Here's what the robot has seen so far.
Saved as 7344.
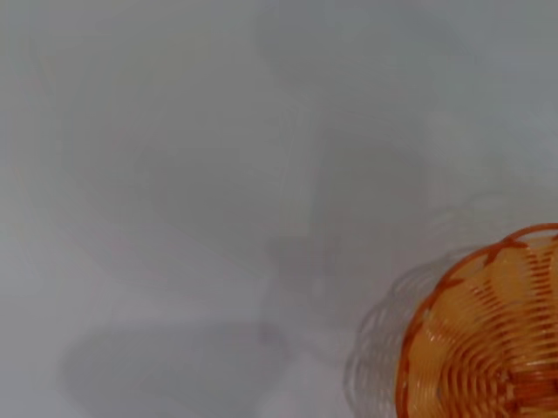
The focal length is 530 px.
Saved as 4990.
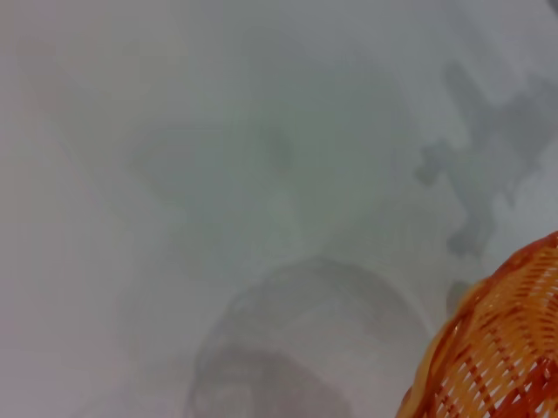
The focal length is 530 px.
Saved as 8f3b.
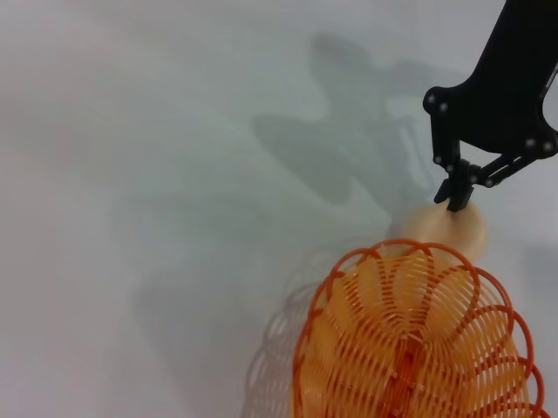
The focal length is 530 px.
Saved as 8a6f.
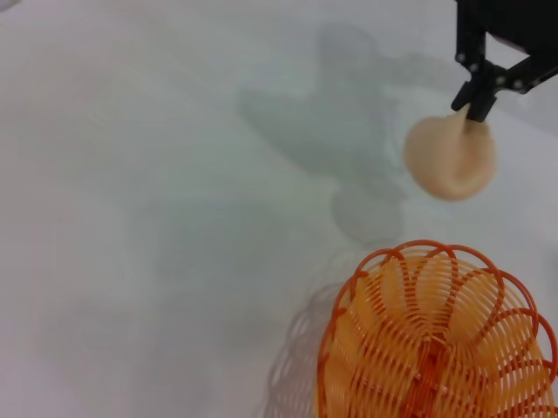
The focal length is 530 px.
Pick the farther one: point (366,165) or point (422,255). point (366,165)
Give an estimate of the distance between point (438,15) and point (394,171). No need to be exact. 11 inches
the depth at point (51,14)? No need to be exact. 18 inches
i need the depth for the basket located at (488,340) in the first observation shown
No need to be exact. 10 inches
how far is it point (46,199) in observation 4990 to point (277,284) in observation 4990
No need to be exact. 5 inches
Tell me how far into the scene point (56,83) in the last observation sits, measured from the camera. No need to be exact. 16 inches
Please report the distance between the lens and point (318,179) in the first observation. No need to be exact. 12 inches
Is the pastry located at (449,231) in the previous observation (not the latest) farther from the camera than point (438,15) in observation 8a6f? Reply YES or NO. NO
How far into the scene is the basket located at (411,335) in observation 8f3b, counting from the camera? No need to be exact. 13 inches
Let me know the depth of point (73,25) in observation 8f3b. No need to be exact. 17 inches
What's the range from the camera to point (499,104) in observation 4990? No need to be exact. 21 inches
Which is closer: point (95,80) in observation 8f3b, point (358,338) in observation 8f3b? point (358,338) in observation 8f3b
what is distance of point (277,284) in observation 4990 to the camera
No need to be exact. 12 inches
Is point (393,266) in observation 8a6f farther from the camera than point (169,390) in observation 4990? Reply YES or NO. YES
